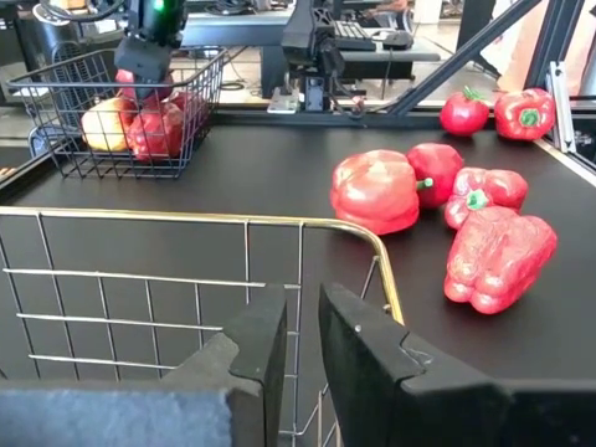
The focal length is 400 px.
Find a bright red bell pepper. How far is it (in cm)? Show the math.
Pixel: (375, 184)
Edges: (335, 172), (418, 205)
Size in the image = √((418 - 335)² + (205 - 172)²) = 89 px
Actual size ≈ 8.5 cm
Distance = focal length · actual size / size in the image = 400 · 8.5 / 89 = 38.2 cm
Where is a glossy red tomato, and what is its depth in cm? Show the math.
Pixel: (466, 111)
Edges: (448, 98), (480, 130)
Size in the image = √((480 - 448)² + (130 - 98)²) = 45 px
Actual size ≈ 7.2 cm
Distance = focal length · actual size / size in the image = 400 · 7.2 / 45 = 64.0 cm
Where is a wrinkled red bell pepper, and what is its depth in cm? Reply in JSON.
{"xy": [496, 186], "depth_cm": 36.3}
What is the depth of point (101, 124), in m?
0.548
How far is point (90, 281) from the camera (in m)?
0.342
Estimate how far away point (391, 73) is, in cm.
103.1
